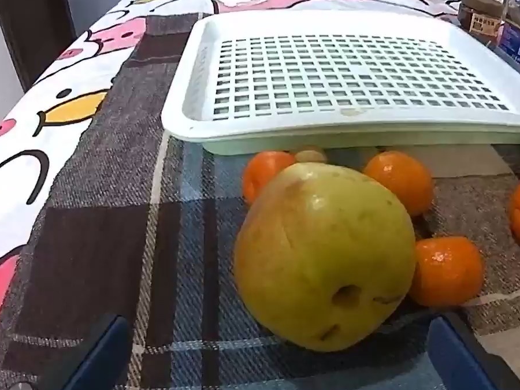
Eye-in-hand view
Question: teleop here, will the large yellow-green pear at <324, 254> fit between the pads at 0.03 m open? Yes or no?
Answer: no

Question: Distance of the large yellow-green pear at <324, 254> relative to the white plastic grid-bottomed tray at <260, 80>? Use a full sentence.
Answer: The large yellow-green pear at <324, 254> lies at a distance from the white plastic grid-bottomed tray at <260, 80> of about 0.227 m.

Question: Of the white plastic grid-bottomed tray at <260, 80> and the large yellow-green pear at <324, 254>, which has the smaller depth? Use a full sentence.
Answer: Between the white plastic grid-bottomed tray at <260, 80> and the large yellow-green pear at <324, 254>, the one that comes first in depth is the large yellow-green pear.

